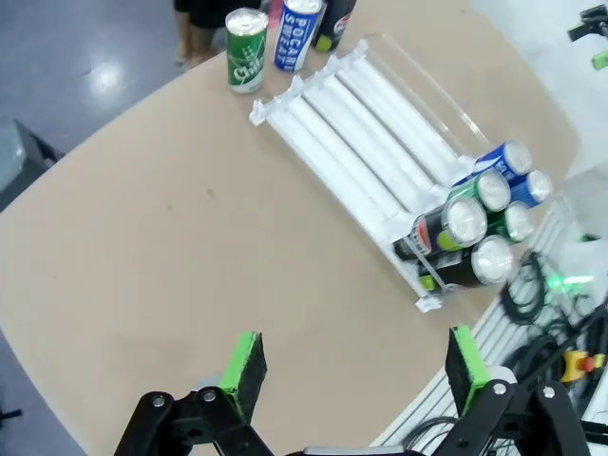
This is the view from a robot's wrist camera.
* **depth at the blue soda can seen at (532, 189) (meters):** 0.39
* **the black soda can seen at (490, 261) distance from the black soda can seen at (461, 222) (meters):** 0.06
